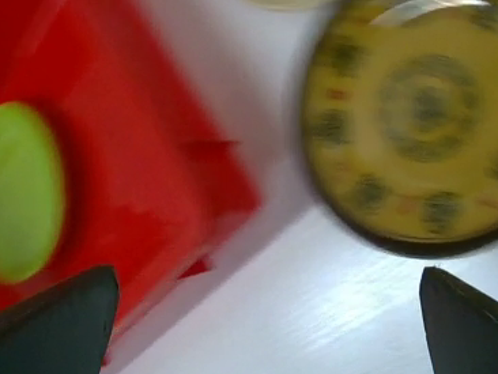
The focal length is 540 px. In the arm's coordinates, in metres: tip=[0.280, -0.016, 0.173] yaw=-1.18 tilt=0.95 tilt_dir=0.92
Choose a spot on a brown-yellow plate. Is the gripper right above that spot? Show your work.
Brown-yellow plate: pixel (445, 91)
Going straight down, the gripper lands at: (446, 226)
Offset right in the image ≈ -0.004 m
Offset up in the image ≈ 0.069 m
Image right, in the arm's axes = (cos(yaw), sin(yaw)) = (cos(-1.18), sin(-1.18)) = (0.381, -0.925)
Image up, in the arm's axes = (-sin(yaw), cos(yaw)) = (0.925, 0.381)
Move = offset right * image right + offset up * image up = -0.004 * (0.381, -0.925) + 0.069 * (0.925, 0.381) = (0.062, 0.030) m
Goal = tip + move = (0.280, -0.016) + (0.062, 0.030) = (0.342, 0.014) m
Distance to move = sqrt(0.062^2 + 0.030^2) = 0.069 m
Lined up (within 0.02 m)? 0.069 >= 0.02, so no
